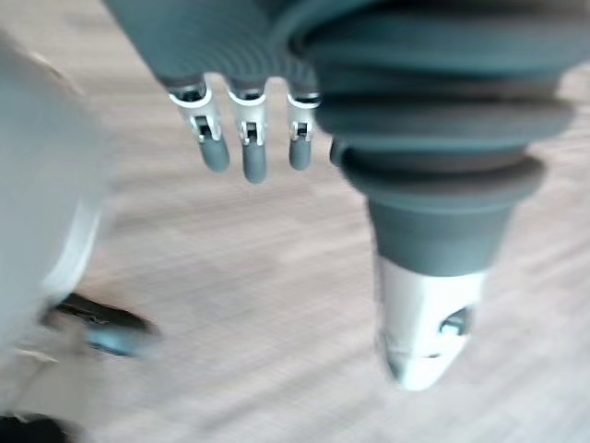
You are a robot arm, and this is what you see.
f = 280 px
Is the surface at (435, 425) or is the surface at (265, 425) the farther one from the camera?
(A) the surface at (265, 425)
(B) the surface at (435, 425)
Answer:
B
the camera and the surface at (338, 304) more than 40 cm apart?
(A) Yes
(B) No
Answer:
A
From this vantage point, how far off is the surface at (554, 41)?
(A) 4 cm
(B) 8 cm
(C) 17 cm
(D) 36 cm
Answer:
B
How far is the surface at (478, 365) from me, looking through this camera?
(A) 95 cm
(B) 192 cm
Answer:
A
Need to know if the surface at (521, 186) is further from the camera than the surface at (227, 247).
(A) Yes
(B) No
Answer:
B
